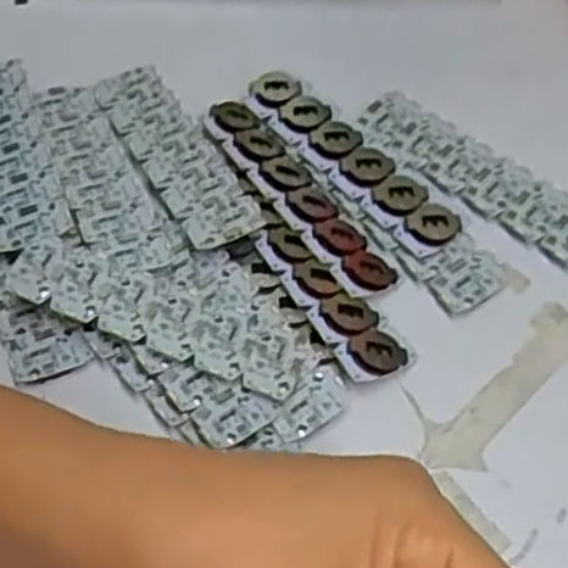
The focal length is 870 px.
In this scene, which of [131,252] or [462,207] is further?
[462,207]

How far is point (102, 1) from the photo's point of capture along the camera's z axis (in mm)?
418

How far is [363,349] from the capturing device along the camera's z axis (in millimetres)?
318

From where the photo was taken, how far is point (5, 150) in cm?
34.9

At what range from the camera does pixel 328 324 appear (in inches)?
12.69

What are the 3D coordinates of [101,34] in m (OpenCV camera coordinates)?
(-0.087, -0.118, 0.419)

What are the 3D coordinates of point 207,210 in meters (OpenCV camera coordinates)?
(-0.030, -0.028, 0.338)

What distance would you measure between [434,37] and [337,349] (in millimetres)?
179

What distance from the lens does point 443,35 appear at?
425 mm

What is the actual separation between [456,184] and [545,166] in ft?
0.128

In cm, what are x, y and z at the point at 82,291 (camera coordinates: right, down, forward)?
(-7.2, 0.3, 30.5)

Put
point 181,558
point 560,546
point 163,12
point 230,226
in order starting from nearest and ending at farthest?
point 181,558, point 560,546, point 230,226, point 163,12

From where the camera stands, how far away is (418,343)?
330 mm

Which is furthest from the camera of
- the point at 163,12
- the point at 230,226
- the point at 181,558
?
the point at 163,12

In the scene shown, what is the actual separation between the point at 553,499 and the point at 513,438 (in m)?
0.024

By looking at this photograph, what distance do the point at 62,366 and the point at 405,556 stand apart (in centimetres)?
15.4

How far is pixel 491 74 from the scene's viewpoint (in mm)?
412

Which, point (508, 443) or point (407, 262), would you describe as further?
point (407, 262)

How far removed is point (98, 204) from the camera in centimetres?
33.7

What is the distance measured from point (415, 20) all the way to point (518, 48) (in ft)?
0.159

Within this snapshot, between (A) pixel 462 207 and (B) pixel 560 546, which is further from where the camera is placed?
(A) pixel 462 207

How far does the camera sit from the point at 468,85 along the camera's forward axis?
0.406 meters
